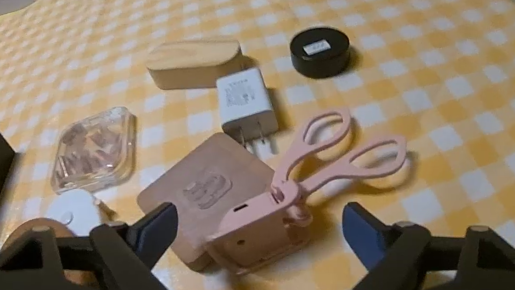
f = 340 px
> Compare the depth of the pink eyelash curler and the yellow checked cloth. Which is farther?
the yellow checked cloth
> Compare the depth of the wooden block at (182, 64) and the white charger plug. Which is farther?
the wooden block
> open gripper how much for the white charger plug, in inches?
1.4in
> Tell me the distance between the white charger plug at (246, 109) and the pink eyelash curler at (266, 228). (in inches)
3.5in
